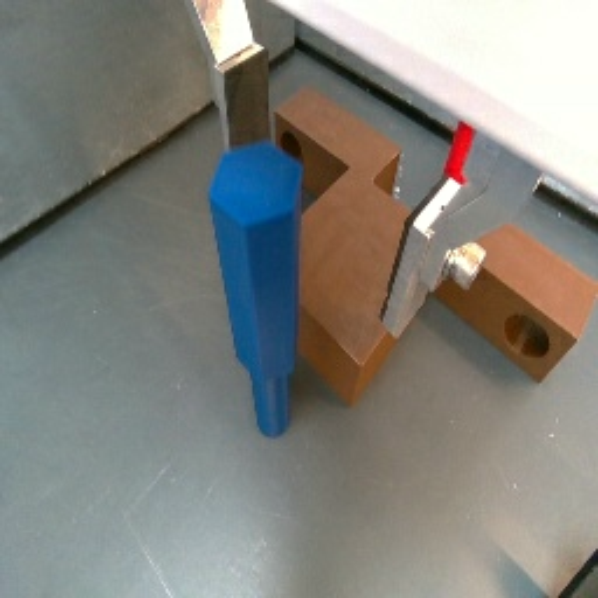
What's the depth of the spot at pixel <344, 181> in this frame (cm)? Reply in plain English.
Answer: The camera sees the spot at pixel <344, 181> at a depth of 19.2 centimetres.
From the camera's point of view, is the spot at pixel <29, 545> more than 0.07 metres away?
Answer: Yes
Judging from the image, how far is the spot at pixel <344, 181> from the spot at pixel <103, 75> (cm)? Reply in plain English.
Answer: The actual distance between the spot at pixel <344, 181> and the spot at pixel <103, 75> is close to 16.0 centimetres.
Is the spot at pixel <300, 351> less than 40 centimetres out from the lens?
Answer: Yes
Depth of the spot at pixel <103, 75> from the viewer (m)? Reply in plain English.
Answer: From where the picture was taken, the spot at pixel <103, 75> is about 0.227 metres away.
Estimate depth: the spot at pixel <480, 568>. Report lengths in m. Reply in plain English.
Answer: The spot at pixel <480, 568> has a depth from the camera of 0.137 metres.
